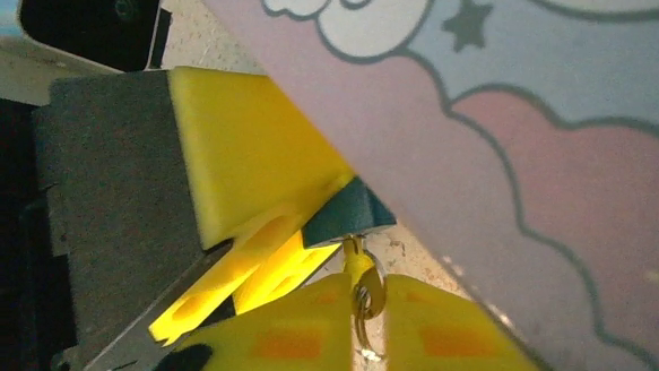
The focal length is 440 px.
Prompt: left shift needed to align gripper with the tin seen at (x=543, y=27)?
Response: No.

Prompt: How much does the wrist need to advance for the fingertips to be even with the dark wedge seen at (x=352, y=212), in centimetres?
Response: 0.7 centimetres.

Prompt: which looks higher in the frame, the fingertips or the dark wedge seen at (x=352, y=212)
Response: The dark wedge seen at (x=352, y=212).

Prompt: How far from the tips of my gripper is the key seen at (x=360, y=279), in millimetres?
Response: 9 millimetres.

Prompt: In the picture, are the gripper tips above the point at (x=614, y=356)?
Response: Yes.

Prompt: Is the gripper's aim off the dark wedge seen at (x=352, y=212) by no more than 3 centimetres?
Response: Yes.

